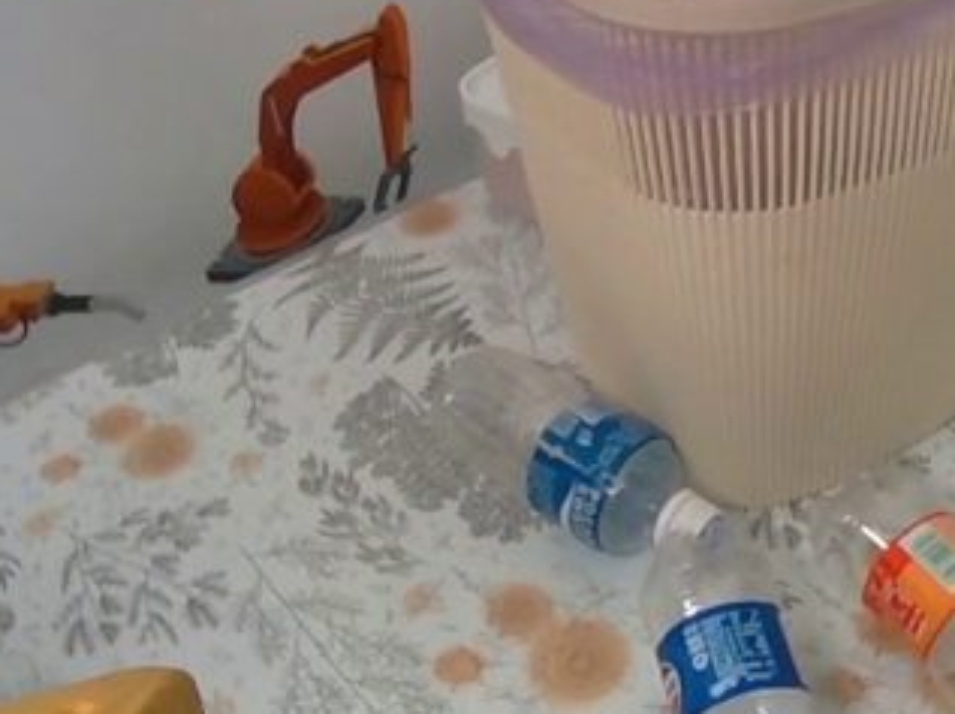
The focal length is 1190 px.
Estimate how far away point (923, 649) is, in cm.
49.4
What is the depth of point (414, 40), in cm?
85.2
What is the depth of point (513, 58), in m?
0.52
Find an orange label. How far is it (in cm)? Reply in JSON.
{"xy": [950, 582], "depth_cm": 49.1}
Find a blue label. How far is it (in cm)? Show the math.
Pixel: (576, 465)
Edges: (555, 522), (619, 410)
Apparent span = √((619 − 555)² + (522 − 410)²) = 129 px
Physical span ≈ 6.1 cm
Depth = focal length × physical span / apparent span = 1190 × 6.1 / 129 = 56.3 cm
